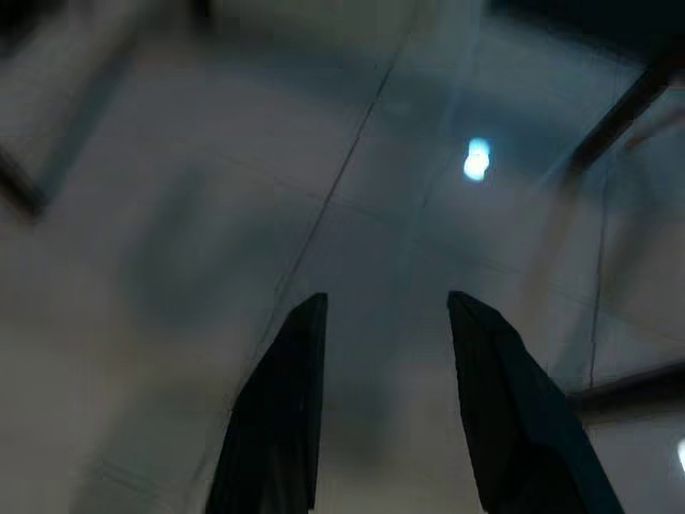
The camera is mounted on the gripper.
> What's the camera depth reading for the spot at pixel (42, 106)? (Unit: cm) Just the number.
84.3
> how far is it the spot at pixel (304, 197) to the spot at pixel (428, 215)
(Unit: cm) Just the number.
23.9
> Please compute the straight-line distance between the spot at pixel (82, 150) and the spot at pixel (640, 221). (Unit: cm) Just the number.
110.1
> Tell me the distance from the viewpoint to the spot at pixel (42, 139). (Unit: cm) Just the number.
81.6
